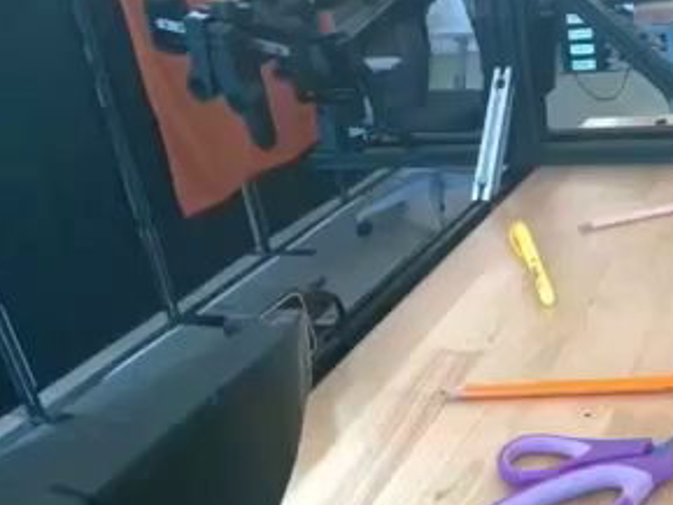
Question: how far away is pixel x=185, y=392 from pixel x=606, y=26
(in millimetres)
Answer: That's roughly 706 mm.

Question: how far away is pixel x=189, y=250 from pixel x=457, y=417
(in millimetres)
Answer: That's roughly 2511 mm.

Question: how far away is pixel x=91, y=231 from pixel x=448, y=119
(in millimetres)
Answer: That's roughly 1923 mm.

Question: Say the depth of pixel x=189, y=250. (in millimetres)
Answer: 2855 mm or so.

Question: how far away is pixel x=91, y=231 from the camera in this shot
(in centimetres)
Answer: Somewhere near 255.6 cm.

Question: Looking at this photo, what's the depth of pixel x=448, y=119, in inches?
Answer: Roughly 33.2 in from the viewpoint.

